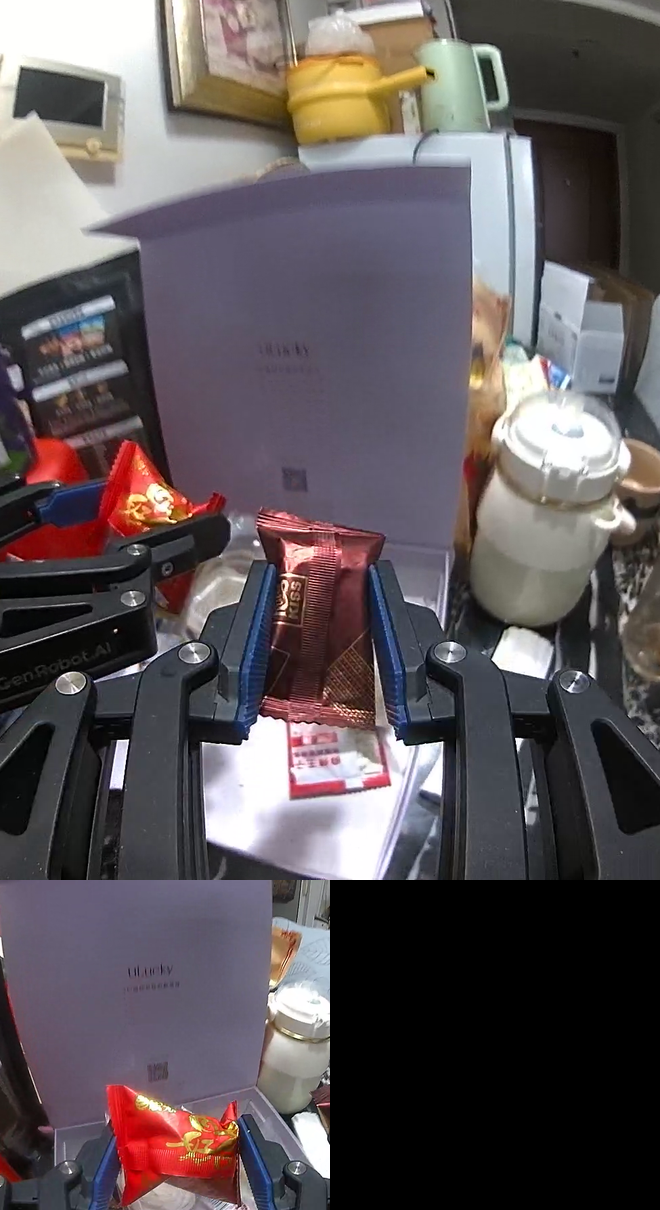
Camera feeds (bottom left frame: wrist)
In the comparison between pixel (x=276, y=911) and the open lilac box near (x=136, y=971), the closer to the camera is the open lilac box near (x=136, y=971).
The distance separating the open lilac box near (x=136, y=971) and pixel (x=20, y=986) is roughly 8.8 cm.
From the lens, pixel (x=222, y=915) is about 17.8 cm away.
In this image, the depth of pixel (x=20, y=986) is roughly 16.4 cm.
